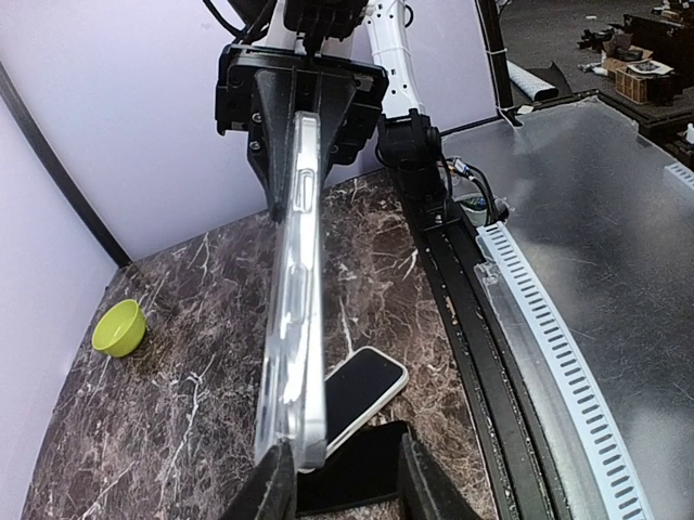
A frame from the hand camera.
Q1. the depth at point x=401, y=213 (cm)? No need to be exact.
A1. 59

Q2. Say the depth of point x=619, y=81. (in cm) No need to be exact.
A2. 209

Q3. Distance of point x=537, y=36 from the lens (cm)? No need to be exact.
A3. 336

